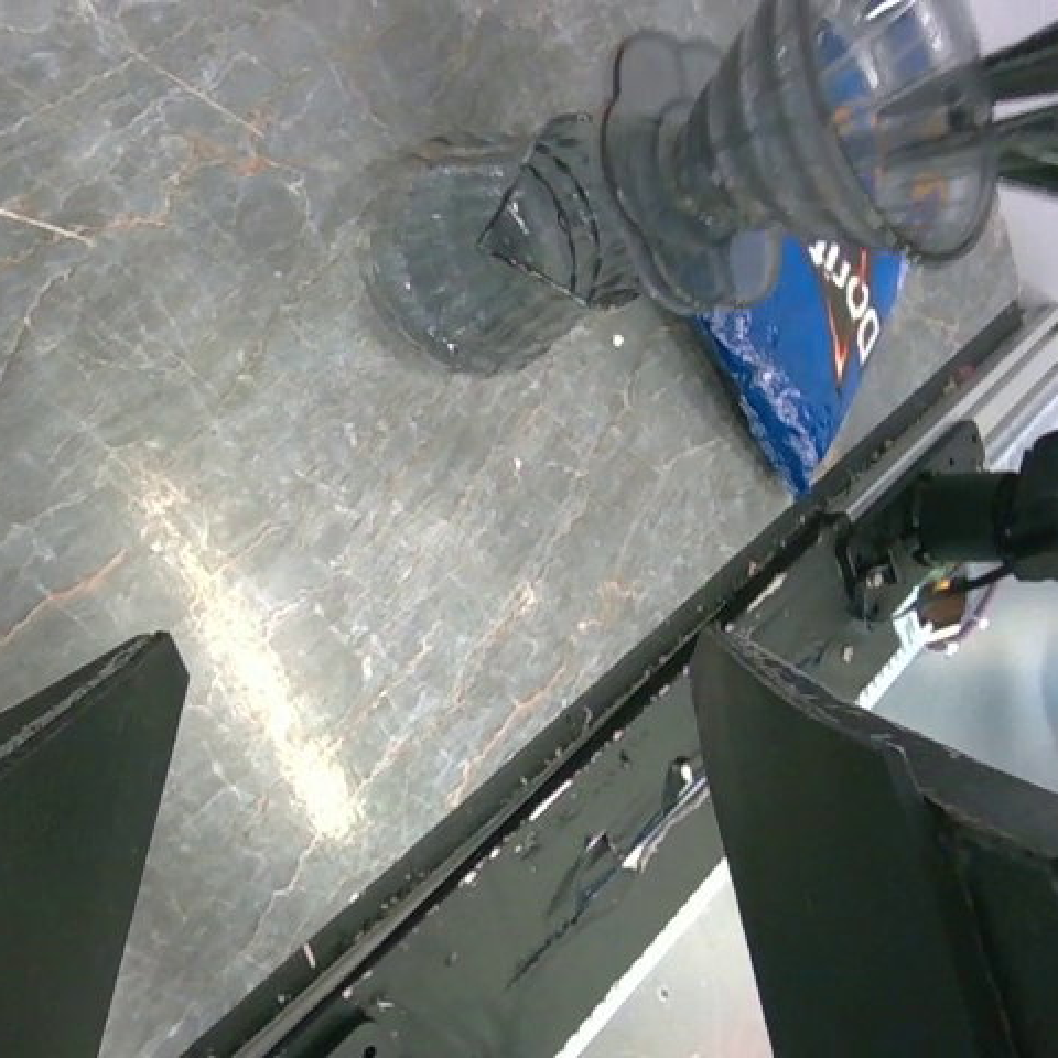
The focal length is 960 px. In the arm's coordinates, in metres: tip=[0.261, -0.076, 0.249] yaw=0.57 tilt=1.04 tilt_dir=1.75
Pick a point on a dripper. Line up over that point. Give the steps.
Dripper: at (796, 109)
Going straight down, the gripper lands at: (79, 606)
Gap right in the image ≈ 0.127 m
Gap up in the image ≈ 0.132 m
Image right, in the arm's axes = (cos(yaw), sin(yaw)) = (cos(0.57), sin(0.57)) = (0.842, 0.540)
Image up, in the arm's axes = (-sin(yaw), cos(yaw)) = (-0.540, 0.842)
Move = gap right · image right + gap up · image up = 0.127 · (0.842, 0.540) + 0.132 · (-0.540, 0.842) = (0.036, 0.180) m
New position = tip + move = (0.261, -0.076) + (0.036, 0.180) = (0.297, 0.104) m
Length of the move = √(0.036² + 0.180²) = 0.184 m
Lined up already (within 0.02 m)? 0.184 ≥ 0.02, so no
